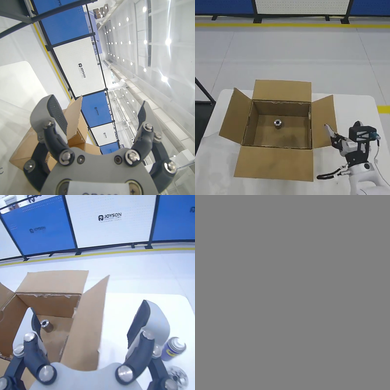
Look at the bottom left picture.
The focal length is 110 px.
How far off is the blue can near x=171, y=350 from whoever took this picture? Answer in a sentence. The estimated depth of the blue can near x=171, y=350 from the camera is 0.3 m.
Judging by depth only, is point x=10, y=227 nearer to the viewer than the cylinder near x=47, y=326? No.
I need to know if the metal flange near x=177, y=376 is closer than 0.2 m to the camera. No.
